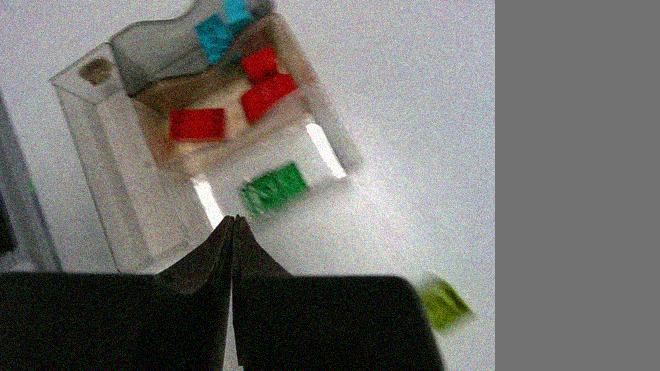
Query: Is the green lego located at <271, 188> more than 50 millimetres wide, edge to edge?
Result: No
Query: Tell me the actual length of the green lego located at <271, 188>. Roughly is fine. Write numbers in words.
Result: Sixty-three millimetres
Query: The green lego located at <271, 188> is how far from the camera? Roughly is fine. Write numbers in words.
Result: Two hundred eighty-four millimetres
